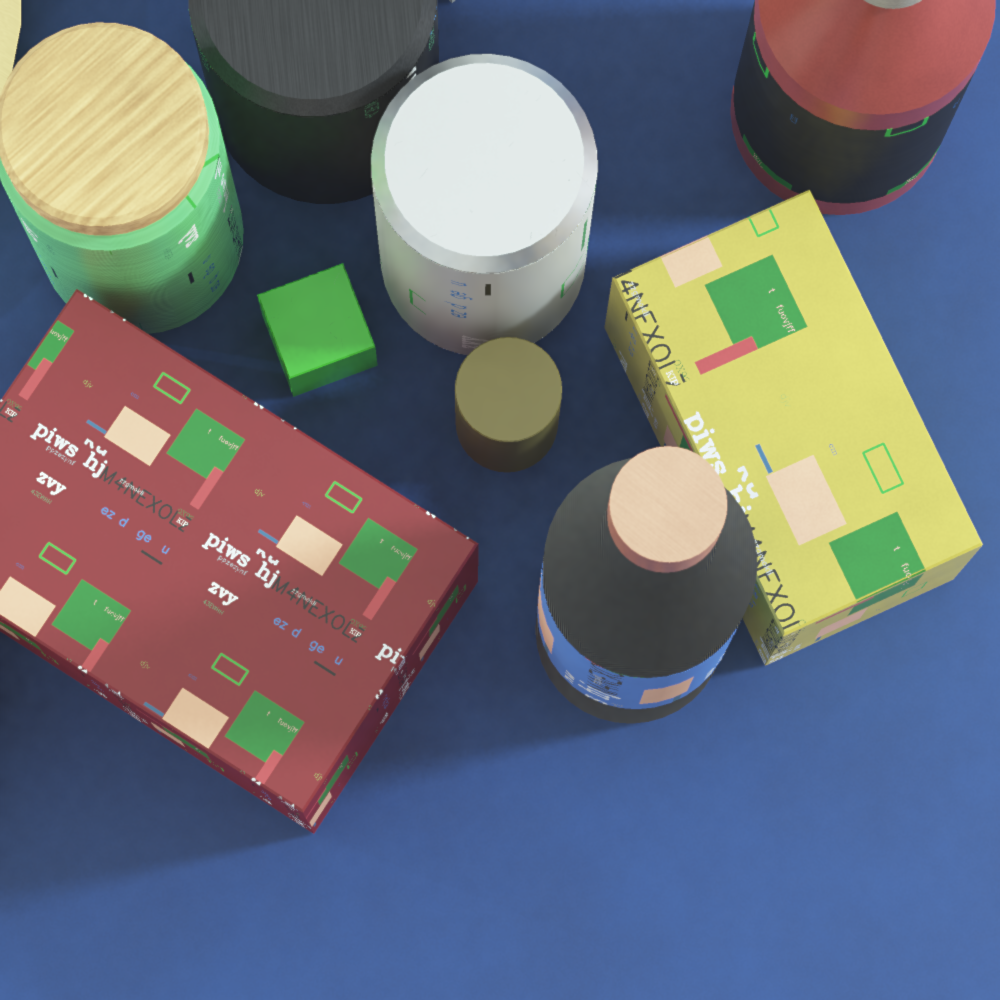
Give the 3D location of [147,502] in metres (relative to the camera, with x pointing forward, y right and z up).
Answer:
(1.079, -0.105, -0.001)

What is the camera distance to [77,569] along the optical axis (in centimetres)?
107.5

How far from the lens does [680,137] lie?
46.40 inches

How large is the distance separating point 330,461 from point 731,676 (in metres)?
0.156

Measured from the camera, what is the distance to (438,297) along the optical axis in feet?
3.583

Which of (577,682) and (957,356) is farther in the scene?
(957,356)

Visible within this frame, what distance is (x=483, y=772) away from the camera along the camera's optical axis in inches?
44.96

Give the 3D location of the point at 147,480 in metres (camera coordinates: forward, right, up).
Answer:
(1.080, -0.105, 0.006)

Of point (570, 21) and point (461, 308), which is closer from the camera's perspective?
point (461, 308)

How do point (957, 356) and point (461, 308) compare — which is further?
point (957, 356)

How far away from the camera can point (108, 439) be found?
3.551 feet

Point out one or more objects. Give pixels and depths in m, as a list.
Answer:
- bottle (643, 585): 0.961 m
- jar (121, 174): 1.034 m

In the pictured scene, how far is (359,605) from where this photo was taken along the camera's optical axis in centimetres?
107.4

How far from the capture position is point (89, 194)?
3.387ft

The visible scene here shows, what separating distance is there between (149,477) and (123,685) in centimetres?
6.3

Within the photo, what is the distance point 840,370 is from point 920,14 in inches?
4.61

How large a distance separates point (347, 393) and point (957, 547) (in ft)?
0.681

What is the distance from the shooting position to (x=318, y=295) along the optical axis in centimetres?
113.9
